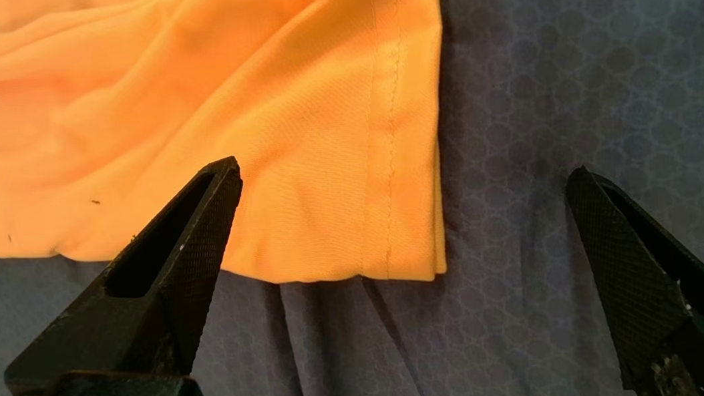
closer to camera: point [360, 245] or point [259, 310]?
=> point [360, 245]
What depth would a depth sensor at the camera report for point [328, 67]? (Unit: millimeters) Number only.
=> 138
depth from camera for point [51, 288]
(Unit: millimeters) Number only.
=> 245
Point [206, 81] closer than 200 mm to the lens?
=> Yes.
what's the real distance point [51, 288] to point [206, 81]
(Unit: millimeters) Number only.
=> 171
Point [507, 268] — depth? (Unit: millimeters) Number only.
=> 129
